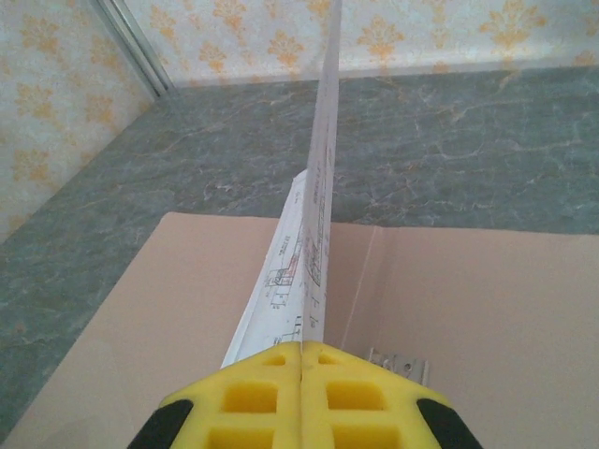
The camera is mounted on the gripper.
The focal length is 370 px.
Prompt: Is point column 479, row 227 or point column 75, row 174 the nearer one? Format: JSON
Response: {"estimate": "point column 479, row 227"}

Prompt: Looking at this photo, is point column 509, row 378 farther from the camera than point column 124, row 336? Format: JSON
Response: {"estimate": false}

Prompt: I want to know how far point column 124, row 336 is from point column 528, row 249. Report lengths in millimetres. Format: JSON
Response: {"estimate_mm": 321}

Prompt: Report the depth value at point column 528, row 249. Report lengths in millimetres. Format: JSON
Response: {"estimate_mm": 249}

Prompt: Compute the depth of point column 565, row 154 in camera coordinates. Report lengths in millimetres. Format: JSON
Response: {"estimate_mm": 293}

